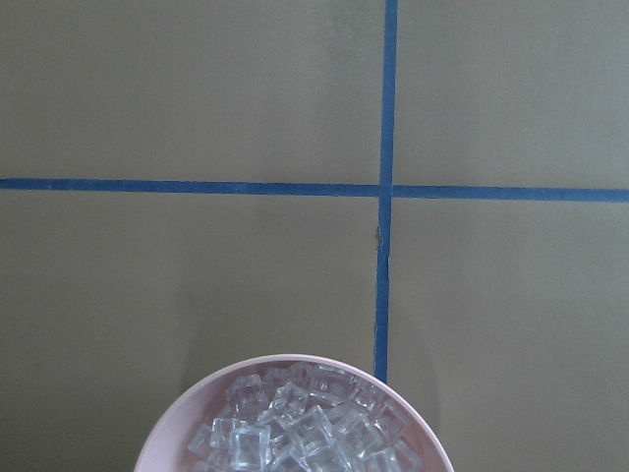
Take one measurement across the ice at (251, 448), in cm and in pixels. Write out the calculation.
Real size: about 2.6 cm
Edges: (230, 448), (268, 448)
Size in the image = 268 - 230 = 38 px
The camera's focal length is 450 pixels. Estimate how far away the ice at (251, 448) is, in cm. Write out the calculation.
Depth = focal length * real size / size in the image = 450 * 2.6 / 38 = 30.8 cm
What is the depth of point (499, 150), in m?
0.37
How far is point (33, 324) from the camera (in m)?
0.39
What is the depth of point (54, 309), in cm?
39.0
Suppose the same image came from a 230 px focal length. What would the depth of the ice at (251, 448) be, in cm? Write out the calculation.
Depth = focal length * real size / size in the image = 230 * 2.6 / 38 = 15.7 cm
